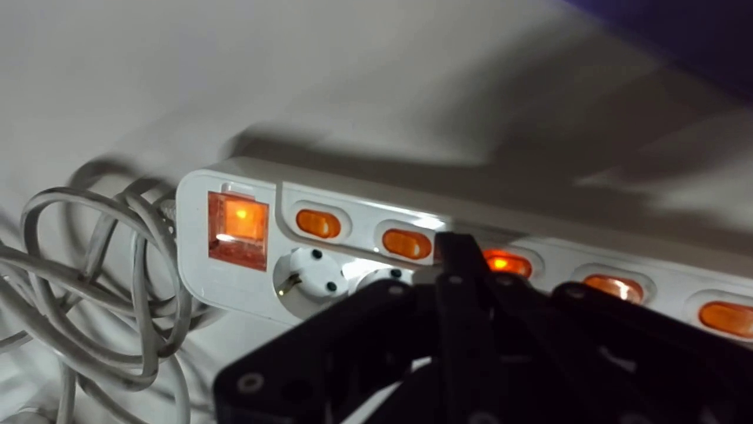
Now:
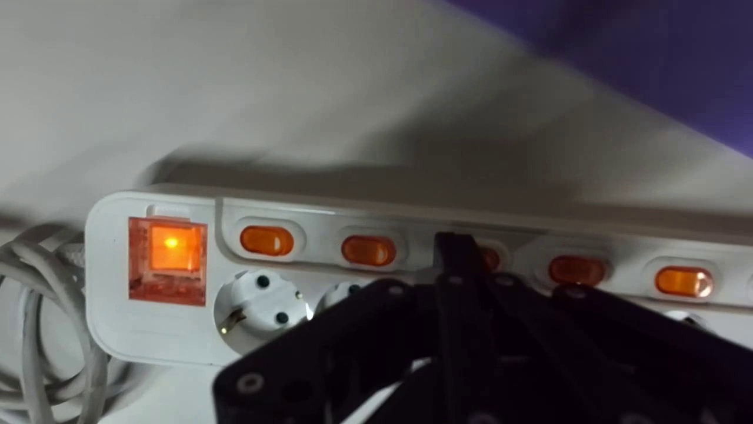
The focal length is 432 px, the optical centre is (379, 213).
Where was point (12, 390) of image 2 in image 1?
[126, 300]
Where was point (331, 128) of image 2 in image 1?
[386, 119]
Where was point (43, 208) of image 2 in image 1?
[147, 164]
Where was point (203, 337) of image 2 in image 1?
[264, 296]
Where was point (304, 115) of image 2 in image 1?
[362, 104]
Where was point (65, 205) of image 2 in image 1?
[164, 163]
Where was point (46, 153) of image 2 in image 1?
[149, 118]
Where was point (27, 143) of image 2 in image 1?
[136, 109]
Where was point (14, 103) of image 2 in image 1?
[126, 74]
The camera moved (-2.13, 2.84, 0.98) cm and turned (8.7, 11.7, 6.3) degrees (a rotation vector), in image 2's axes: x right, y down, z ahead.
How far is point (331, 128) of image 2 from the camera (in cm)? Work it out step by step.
Same point in image 1: (386, 119)
Lens distortion: small
With the camera's turn undone = (386, 119) rotated by (-8.7, -11.7, -6.3) degrees = (291, 190)
Parallax in y = 190 - 128 = 62 px
Pixels from centre = 190 - 213 = -23 px
Depth = (focal length × move down - pixels from centre × move ahead) / parallax = (432 × 2.84 - (-23) × 0.98) / 62 = (1226.88 - (-22.54)) / 62 = 1249.42 / 62 = 20.2 cm
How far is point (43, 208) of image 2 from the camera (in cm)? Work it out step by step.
Same point in image 1: (147, 164)
Lens distortion: small
With the camera's turn undone = (147, 164) rotated by (-8.7, -11.7, -6.3) degrees = (17, 262)
Parallax in y = 262 - 208 = 54 px
Pixels from centre = 262 - 213 = 49 px
Depth = (focal length × move down - pixels from centre × move ahead) / parallax = (432 × 2.84 - 49 × 0.98) / 54 = (1226.88 - 48.02) / 54 = 1178.86 / 54 = 21.8 cm
